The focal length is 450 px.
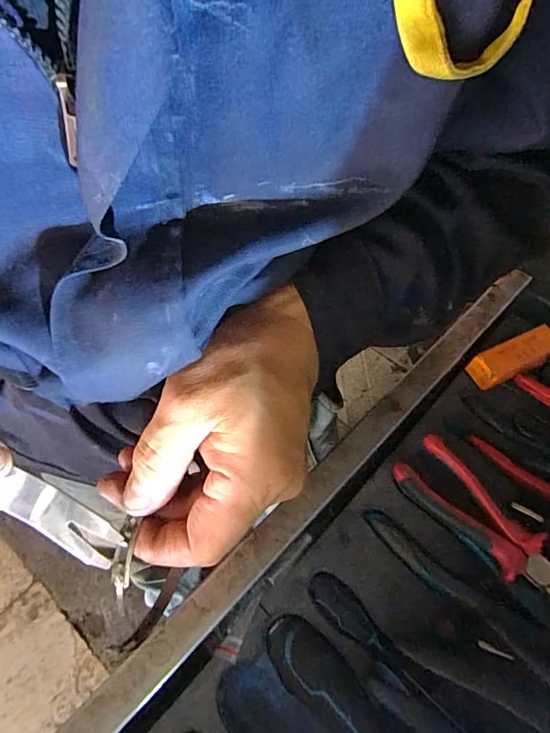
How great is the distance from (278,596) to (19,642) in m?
1.14

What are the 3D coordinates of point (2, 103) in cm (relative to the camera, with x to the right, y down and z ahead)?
(-9.0, -8.7, 15.0)

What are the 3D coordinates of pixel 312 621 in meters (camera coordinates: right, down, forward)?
(0.024, 0.166, 0.293)

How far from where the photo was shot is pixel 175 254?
0.18 meters

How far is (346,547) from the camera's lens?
0.32 m

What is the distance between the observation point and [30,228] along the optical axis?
7.51 inches

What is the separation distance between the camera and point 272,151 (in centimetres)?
17.5

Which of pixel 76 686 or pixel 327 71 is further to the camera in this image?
pixel 76 686

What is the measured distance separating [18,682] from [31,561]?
0.909 feet

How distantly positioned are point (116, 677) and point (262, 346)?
20.6 centimetres

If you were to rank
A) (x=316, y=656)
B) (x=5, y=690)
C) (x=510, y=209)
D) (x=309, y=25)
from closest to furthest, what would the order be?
(x=309, y=25), (x=510, y=209), (x=316, y=656), (x=5, y=690)

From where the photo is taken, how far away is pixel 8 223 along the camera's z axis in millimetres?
188

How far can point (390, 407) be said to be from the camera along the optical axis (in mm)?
360

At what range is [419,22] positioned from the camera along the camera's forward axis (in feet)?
0.47

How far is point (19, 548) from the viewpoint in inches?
49.74

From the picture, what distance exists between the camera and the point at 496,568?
0.989ft

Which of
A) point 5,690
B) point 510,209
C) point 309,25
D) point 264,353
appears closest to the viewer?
point 309,25

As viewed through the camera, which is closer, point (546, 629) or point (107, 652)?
point (546, 629)

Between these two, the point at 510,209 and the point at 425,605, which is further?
the point at 425,605

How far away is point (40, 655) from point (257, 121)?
52.21 inches

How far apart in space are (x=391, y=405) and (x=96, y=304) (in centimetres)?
24.9

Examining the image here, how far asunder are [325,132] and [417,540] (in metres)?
0.27

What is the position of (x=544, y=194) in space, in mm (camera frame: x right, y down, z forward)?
(160, -102, 263)
